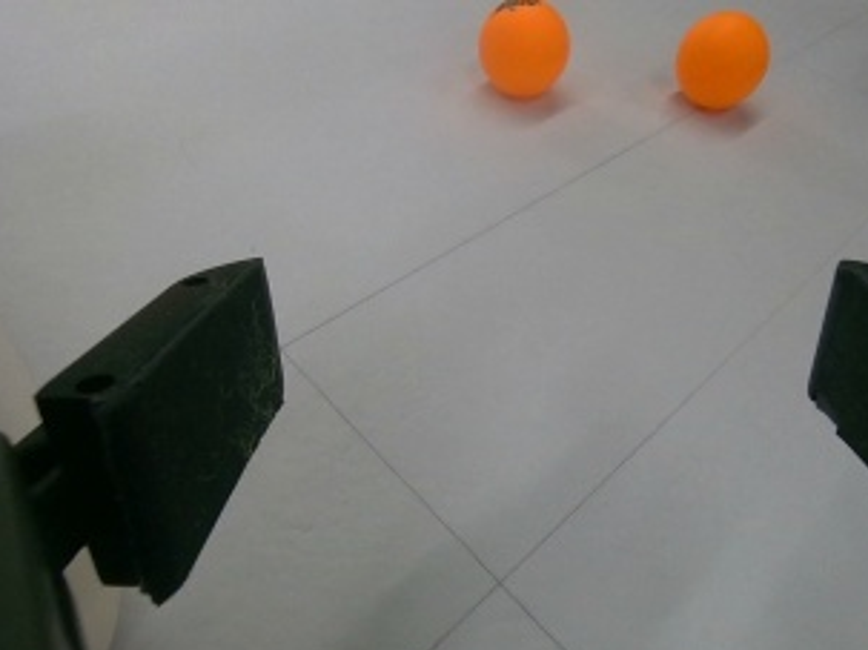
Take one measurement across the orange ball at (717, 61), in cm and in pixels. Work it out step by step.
True size ≈ 3.7 cm
Opposite edges: (677, 61), (766, 61)
Size in pixels = 766 - 677 = 89 px
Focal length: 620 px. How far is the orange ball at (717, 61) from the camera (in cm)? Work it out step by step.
Distance = focal length * true size / size in pixels = 620 * 3.7 / 89 = 25.8 cm
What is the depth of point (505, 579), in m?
0.142
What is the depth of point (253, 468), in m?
0.155
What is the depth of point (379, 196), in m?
0.228
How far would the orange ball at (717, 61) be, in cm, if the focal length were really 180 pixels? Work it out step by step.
Distance = focal length * true size / size in pixels = 180 * 3.7 / 89 = 7.5 cm
